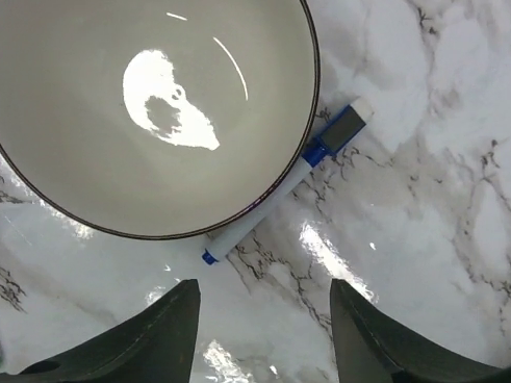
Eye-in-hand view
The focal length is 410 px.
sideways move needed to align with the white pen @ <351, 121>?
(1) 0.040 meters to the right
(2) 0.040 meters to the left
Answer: (1)
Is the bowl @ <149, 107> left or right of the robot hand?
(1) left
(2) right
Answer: (1)
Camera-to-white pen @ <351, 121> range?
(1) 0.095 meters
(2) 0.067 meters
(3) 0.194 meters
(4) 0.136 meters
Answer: (3)
